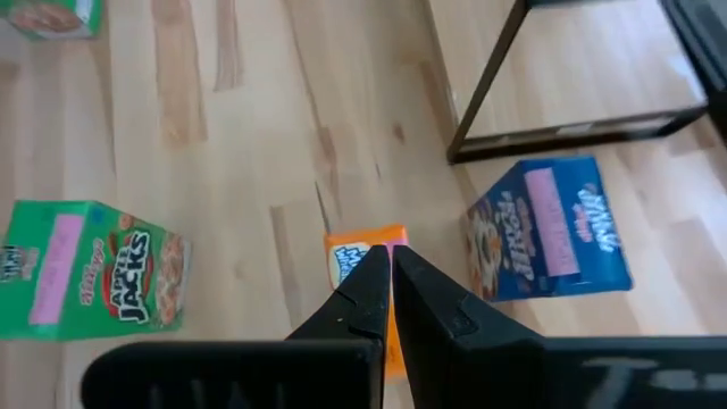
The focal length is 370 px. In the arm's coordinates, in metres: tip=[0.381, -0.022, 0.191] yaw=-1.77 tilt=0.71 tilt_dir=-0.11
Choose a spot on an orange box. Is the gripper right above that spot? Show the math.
Orange box: at (343, 257)
Where the gripper would land: (394, 310)
Offset right in the image ≈ -0.025 m
Offset up in the image ≈ 0.017 m
Image right, in the arm's axes = (cos(yaw), sin(yaw)) = (cos(-1.77), sin(-1.77)) = (-0.198, -0.980)
Image up, in the arm's axes = (-sin(yaw), cos(yaw)) = (0.980, -0.198)
Move = offset right * image right + offset up * image up = -0.025 * (-0.198, -0.980) + 0.017 * (0.980, -0.198) = (0.022, 0.021) m
New position = tip + move = (0.381, -0.022) + (0.022, 0.021) = (0.403, -0.001) m
Length of the move = sqrt(0.022^2 + 0.021^2) = 0.030 m
Lined up (within 0.02 m)? 0.030 >= 0.02, so no
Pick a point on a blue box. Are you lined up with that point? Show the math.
Blue box: at (545, 232)
Where the gripper would land: (394, 310)
Offset right in the image ≈ 0.076 m
Offset up in the image ≈ 0.030 m
Image right, in the arm's axes = (cos(yaw), sin(yaw)) = (cos(-1.77), sin(-1.77)) = (-0.198, -0.980)
Image up, in the arm's axes = (-sin(yaw), cos(yaw)) = (0.980, -0.198)
Move = offset right * image right + offset up * image up = 0.076 * (-0.198, -0.980) + 0.030 * (0.980, -0.198) = (0.014, -0.080) m
New position = tip + move = (0.381, -0.022) + (0.014, -0.080) = (0.395, -0.102) m
Length of the move = sqrt(0.014^2 + (-0.080)^2) = 0.081 m
Lined up (within 0.02 m)? 0.081 >= 0.02, so no
